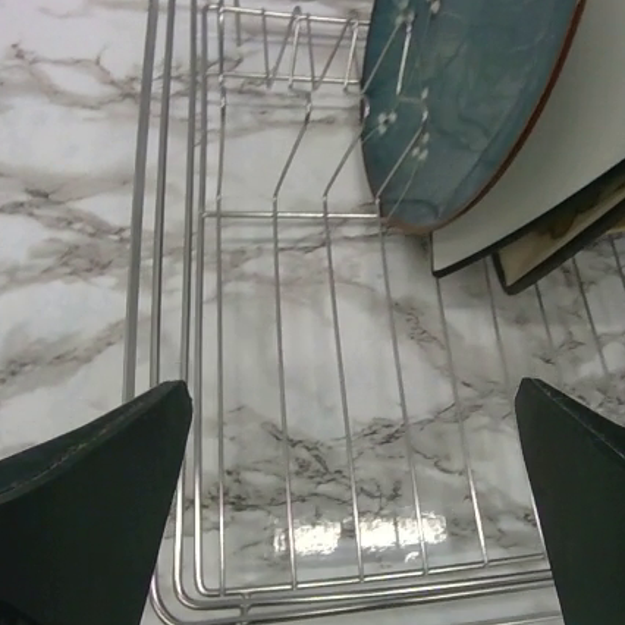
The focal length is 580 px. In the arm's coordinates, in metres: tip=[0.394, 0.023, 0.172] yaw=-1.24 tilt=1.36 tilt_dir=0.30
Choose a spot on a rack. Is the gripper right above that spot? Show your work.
Rack: pixel (351, 511)
Going straight down, the gripper lands at: (314, 506)
Gap right in the picture ~ 0.019 m
Gap up in the picture ~ -0.002 m
Picture right, in the arm's axes = (cos(yaw), sin(yaw)) = (cos(-1.24), sin(-1.24)) = (0.325, -0.946)
Picture up, in the arm's axes = (-sin(yaw), cos(yaw)) = (0.946, 0.325)
Move = gap right * picture right + gap up * picture up = 0.019 * (0.325, -0.946) + (-0.002) * (0.946, 0.325) = (0.004, -0.019) m
New position = tip + move = (0.394, 0.023) + (0.004, -0.019) = (0.398, 0.004) m
Length of the move = sqrt(0.004**2 + (-0.019)**2) = 0.019 m
Lined up (within 0.02 m)? 0.019 < 0.02, so yes
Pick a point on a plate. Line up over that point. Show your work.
Plate: pixel (468, 41)
Going straight down, the gripper lands at: (314, 506)
Gap right in the picture ~ 0.061 m
Gap up in the picture ~ 0.199 m
Picture right, in the arm's axes = (cos(yaw), sin(yaw)) = (cos(-1.24), sin(-1.24)) = (0.325, -0.946)
Picture up, in the arm's axes = (-sin(yaw), cos(yaw)) = (0.946, 0.325)
Move = gap right * picture right + gap up * picture up = 0.061 * (0.325, -0.946) + 0.199 * (0.946, 0.325) = (0.208, 0.007) m
New position = tip + move = (0.394, 0.023) + (0.208, 0.007) = (0.602, 0.030) m
Length of the move = sqrt(0.208**2 + 0.007**2) = 0.208 m
Lined up already (within 0.02 m)? 0.208 >= 0.02, so no
